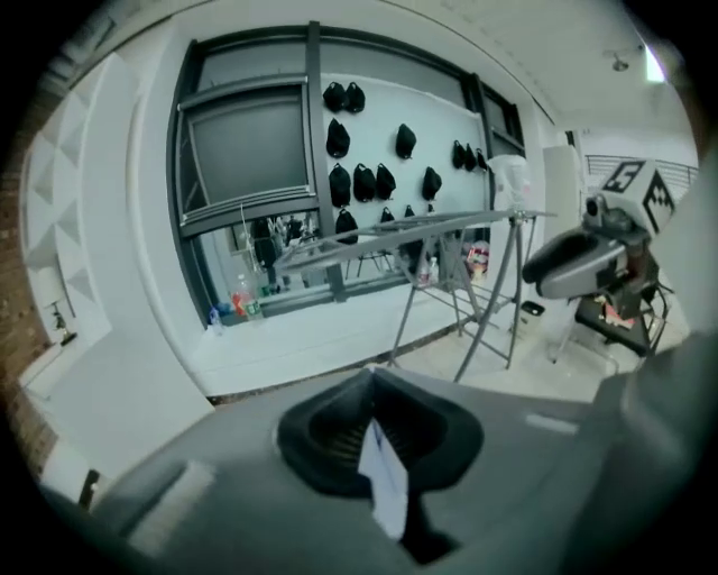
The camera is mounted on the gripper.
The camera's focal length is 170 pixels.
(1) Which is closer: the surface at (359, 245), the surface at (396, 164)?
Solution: the surface at (359, 245)
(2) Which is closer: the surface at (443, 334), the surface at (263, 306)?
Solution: the surface at (263, 306)
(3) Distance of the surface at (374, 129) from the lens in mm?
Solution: ~940 millimetres
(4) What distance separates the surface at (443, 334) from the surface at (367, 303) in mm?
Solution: ~643 millimetres
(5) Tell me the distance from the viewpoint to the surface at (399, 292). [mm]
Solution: ~1171 millimetres
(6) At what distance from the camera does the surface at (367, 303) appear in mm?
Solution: ~1079 millimetres
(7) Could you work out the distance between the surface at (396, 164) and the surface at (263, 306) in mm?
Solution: ~1359 millimetres
